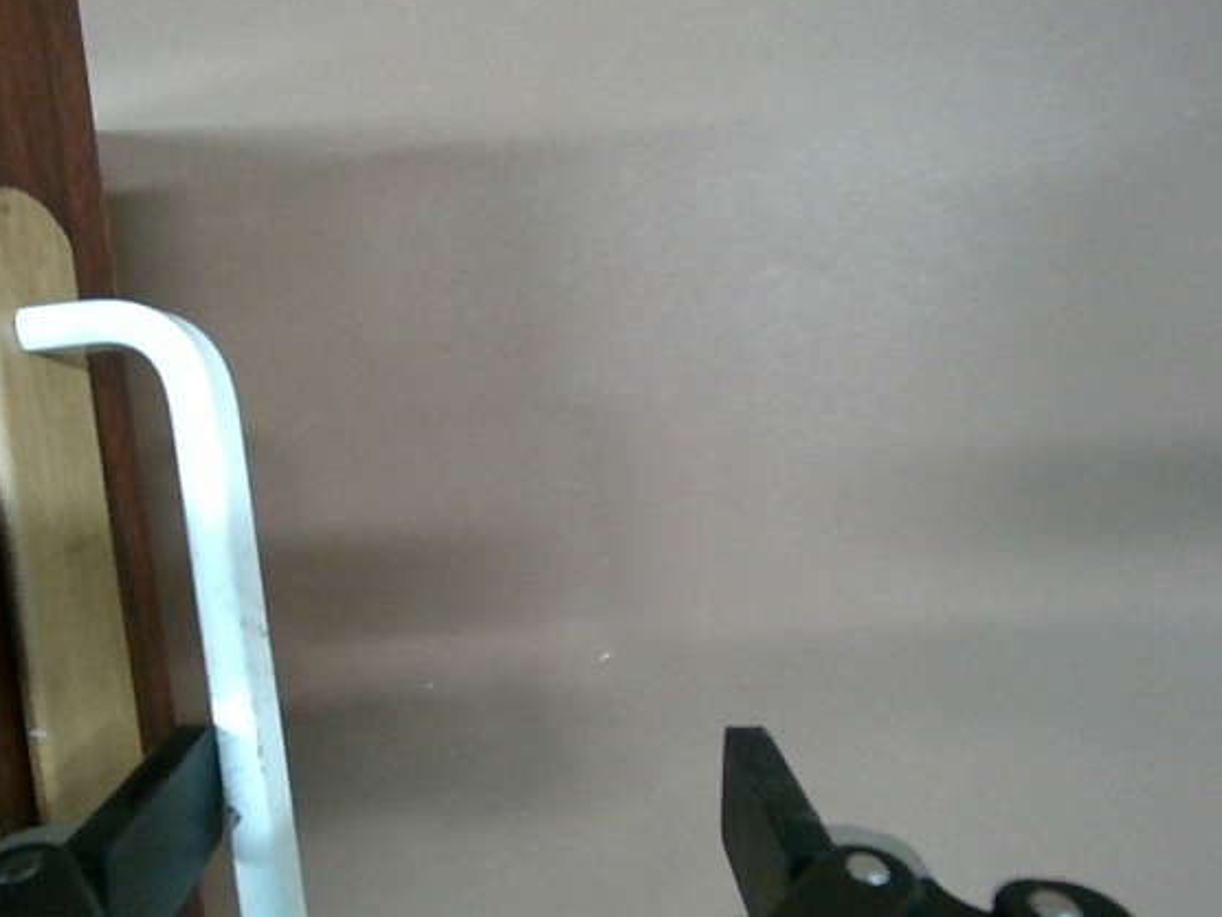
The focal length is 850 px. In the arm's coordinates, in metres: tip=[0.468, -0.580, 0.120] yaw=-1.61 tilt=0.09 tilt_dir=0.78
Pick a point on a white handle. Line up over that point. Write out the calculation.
White handle: at (201, 396)
Where the gripper would land: (523, 628)
Gap right in the image: about -0.040 m
Gap up in the image: about 0.073 m
Image right, in the arm's axes = (cos(yaw), sin(yaw)) = (cos(-1.61), sin(-1.61)) = (-0.039, -0.999)
Image up, in the arm's axes = (-sin(yaw), cos(yaw)) = (0.999, -0.039)
Move = gap right * image right + gap up * image up = -0.040 * (-0.039, -0.999) + 0.073 * (0.999, -0.039) = (0.074, 0.037) m
New position = tip + move = (0.468, -0.580) + (0.074, 0.037) = (0.542, -0.543) m
Distance to move = sqrt(0.074^2 + 0.037^2) = 0.083 m
Lined up already (within 0.02 m)? 0.083 >= 0.02, so no
